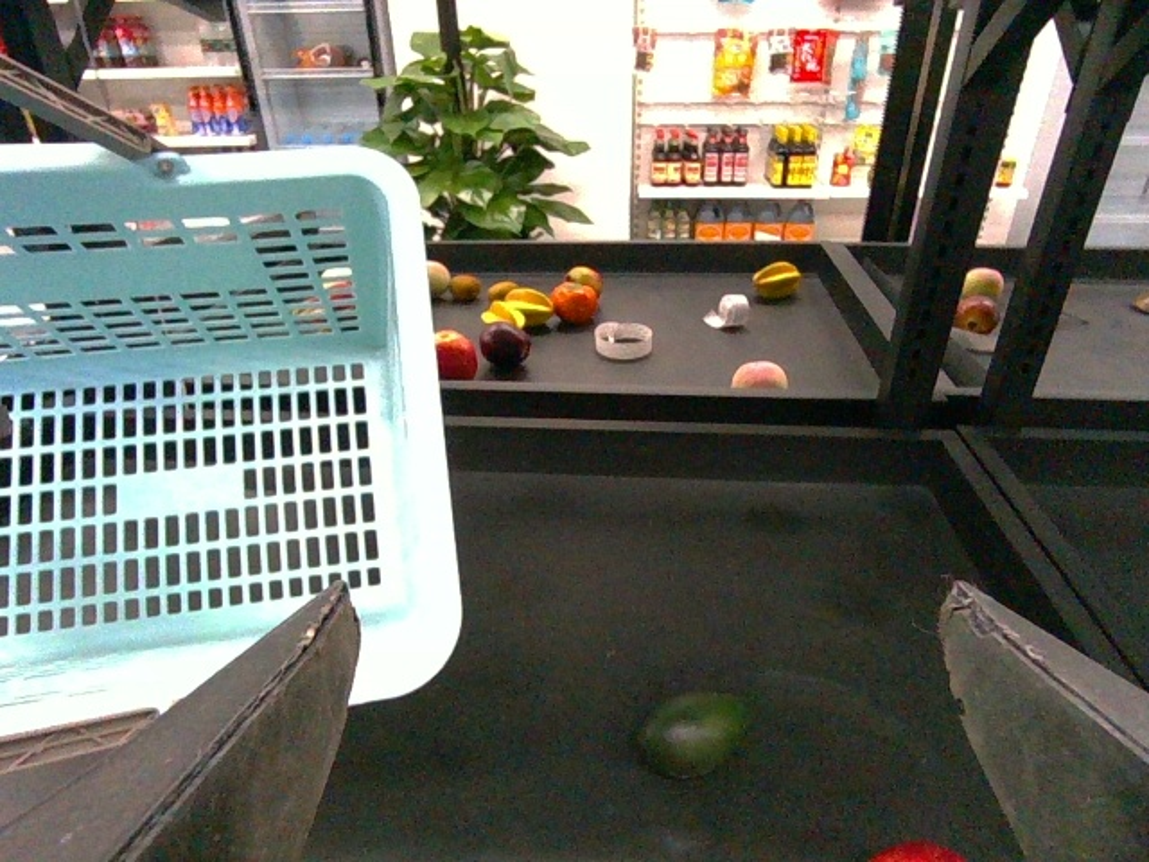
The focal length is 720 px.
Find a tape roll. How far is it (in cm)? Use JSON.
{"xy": [623, 342], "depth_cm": 123.9}
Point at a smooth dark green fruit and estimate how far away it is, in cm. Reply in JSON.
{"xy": [692, 731], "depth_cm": 53.7}
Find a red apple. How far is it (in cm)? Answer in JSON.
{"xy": [456, 354], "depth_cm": 113.1}
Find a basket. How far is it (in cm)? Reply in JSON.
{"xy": [221, 449], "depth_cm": 49.3}
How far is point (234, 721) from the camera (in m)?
0.07
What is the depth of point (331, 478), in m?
0.51
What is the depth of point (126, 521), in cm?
48.6
